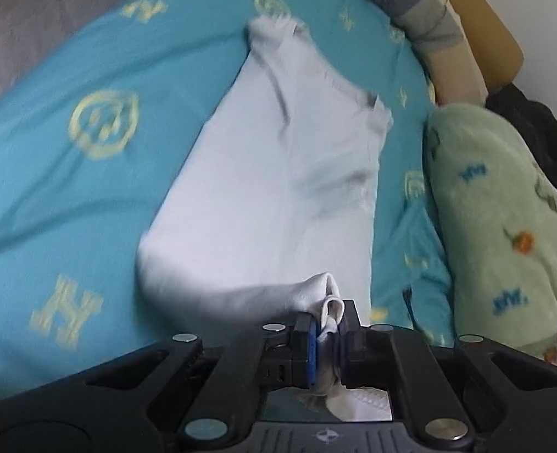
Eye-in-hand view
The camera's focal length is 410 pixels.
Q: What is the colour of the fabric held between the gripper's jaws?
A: White
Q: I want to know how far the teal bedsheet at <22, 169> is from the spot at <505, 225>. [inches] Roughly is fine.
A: About 28 inches.
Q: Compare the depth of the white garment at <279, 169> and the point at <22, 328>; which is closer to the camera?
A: The point at <22, 328>.
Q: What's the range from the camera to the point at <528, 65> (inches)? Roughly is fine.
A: About 49 inches.
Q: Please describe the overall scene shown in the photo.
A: A black gripper is grasping a white garment that is spread over a blue-teal sheet with a pale printed pattern. To the right lies a pale green, padded item with small coloured motifs, and part of a person is visible near the upper right corner.
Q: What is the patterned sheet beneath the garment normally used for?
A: Covering a bed or mattress
